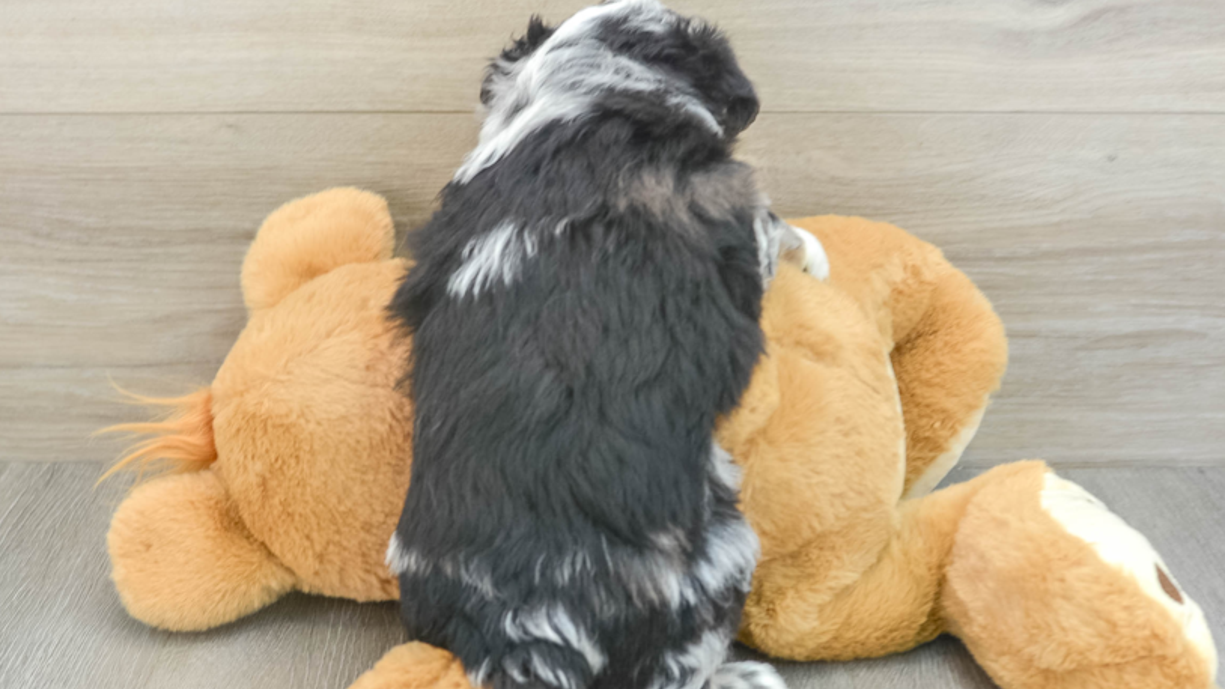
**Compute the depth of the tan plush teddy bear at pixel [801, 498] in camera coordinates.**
approx. 52.5 cm

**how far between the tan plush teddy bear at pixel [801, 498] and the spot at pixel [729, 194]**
approx. 11.7 cm

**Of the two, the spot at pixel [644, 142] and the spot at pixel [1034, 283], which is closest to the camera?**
the spot at pixel [644, 142]

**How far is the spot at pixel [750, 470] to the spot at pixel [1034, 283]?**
approx. 21.1 cm

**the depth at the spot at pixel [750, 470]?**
approx. 52.1 cm

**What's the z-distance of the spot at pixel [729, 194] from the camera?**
approx. 50.4 cm

